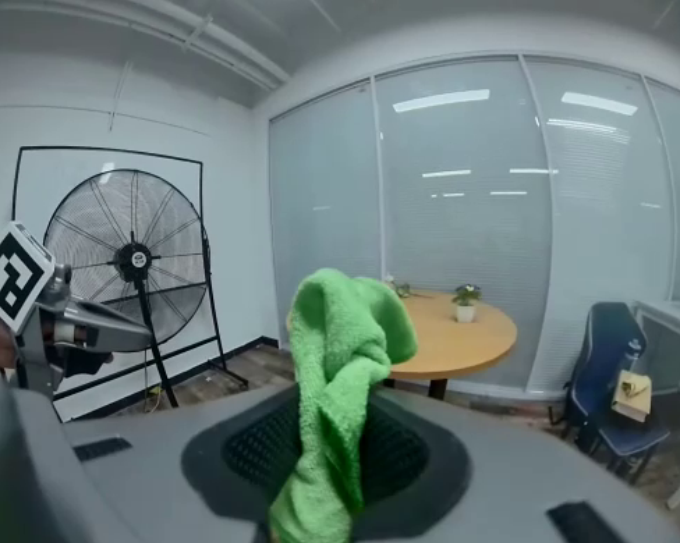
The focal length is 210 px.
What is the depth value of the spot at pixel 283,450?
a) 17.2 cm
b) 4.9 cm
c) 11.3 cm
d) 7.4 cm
d

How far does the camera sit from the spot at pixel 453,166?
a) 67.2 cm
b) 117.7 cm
b

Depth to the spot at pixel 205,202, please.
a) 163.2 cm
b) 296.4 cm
a

